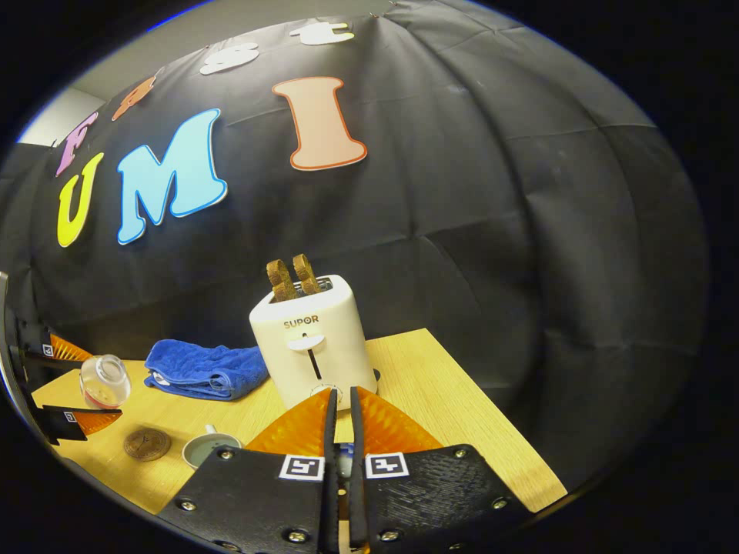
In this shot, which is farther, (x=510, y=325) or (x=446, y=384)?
(x=510, y=325)

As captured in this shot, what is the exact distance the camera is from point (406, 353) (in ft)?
1.308

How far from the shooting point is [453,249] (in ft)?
1.476

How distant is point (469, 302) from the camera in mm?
451

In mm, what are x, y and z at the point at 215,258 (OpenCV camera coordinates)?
(-302, -43, 419)

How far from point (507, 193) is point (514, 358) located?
34.3cm

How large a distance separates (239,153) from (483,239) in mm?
512

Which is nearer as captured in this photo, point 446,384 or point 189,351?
point 446,384

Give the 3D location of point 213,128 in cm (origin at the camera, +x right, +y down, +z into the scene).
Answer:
(-33.1, -38.7, 37.0)

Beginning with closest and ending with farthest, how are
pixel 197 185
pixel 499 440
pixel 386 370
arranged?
pixel 499 440, pixel 386 370, pixel 197 185

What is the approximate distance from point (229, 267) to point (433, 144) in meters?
0.502

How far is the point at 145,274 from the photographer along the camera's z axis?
385 mm

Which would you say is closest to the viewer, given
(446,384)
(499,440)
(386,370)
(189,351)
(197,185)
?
(499,440)

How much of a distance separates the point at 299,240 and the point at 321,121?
307mm

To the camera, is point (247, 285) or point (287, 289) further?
point (247, 285)

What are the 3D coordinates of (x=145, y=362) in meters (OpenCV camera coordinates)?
(-0.487, 0.217, 0.342)

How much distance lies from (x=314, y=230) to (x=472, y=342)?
402 millimetres

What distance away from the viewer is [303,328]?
0.747 ft

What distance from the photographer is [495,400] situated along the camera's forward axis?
0.417 m

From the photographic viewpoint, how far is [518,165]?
319mm

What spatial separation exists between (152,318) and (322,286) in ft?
1.503

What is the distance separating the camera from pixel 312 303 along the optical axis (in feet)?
0.787

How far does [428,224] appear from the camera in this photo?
465mm
